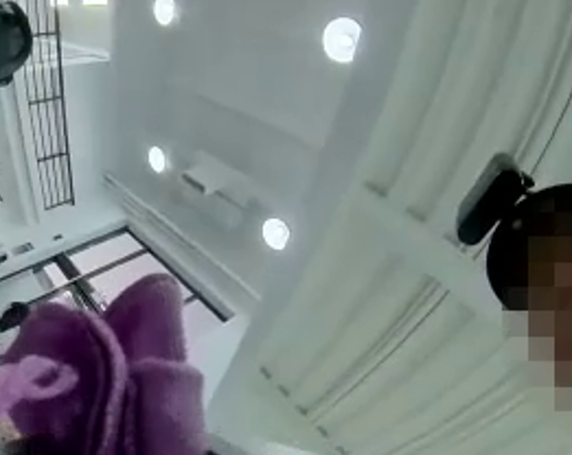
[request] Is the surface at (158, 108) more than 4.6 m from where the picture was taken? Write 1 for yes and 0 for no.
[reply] 1
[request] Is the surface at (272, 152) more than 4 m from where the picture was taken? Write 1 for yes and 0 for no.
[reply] 1
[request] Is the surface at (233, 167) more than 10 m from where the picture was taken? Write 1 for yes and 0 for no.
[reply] 0
